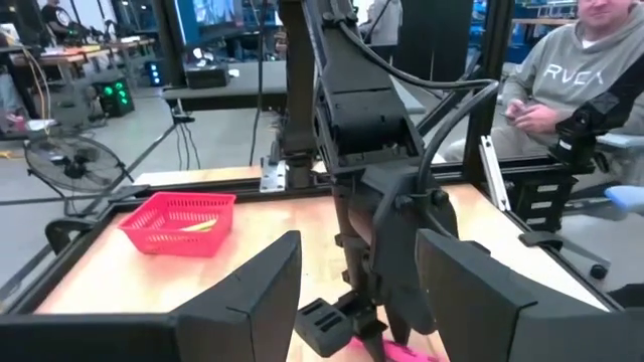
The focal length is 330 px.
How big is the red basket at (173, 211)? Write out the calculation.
True size ~ 16.5 cm
Edges: (121, 222), (230, 225)
Size in pixels = sqrt((230 - 121)**2 + (225 - 222)**2) = 109 px
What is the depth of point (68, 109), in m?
3.557
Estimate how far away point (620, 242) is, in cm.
170.1
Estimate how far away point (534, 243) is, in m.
0.498
